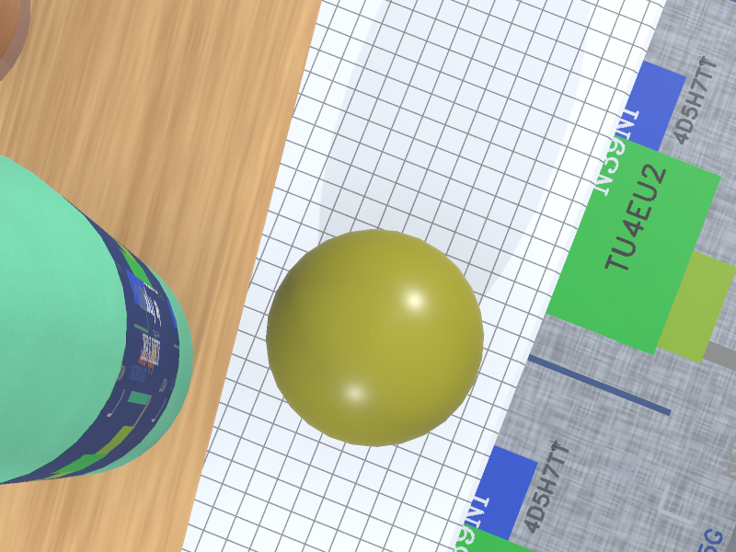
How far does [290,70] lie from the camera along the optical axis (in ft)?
1.824

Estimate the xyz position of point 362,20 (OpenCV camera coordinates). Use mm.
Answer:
(-2, -85, 558)

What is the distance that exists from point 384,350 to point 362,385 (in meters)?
0.012

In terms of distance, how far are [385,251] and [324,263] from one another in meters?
0.018

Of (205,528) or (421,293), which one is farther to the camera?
(205,528)

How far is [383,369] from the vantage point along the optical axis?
48.2cm

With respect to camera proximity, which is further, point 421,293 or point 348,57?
point 348,57

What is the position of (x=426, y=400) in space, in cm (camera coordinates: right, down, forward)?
(1.7, 3.6, 49.0)

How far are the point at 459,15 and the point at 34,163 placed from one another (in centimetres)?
14.9

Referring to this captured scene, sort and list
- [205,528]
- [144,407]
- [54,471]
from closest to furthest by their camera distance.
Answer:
[54,471] → [144,407] → [205,528]

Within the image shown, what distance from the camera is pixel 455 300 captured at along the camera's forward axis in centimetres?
49.4

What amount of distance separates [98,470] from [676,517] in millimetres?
985

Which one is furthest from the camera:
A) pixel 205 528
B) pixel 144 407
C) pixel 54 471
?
pixel 205 528

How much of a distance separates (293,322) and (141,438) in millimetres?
57

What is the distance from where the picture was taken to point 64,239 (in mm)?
355

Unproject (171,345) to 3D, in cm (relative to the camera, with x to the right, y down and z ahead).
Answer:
(-5.7, 2.0, 48.7)

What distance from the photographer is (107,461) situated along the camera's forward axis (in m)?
0.487

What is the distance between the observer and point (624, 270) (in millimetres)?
1447

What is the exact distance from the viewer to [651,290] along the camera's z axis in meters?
1.446

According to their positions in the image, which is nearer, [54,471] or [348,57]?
[54,471]

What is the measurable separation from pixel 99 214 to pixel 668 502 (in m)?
0.965

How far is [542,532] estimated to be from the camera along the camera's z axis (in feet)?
4.675

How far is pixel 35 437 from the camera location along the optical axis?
355 mm
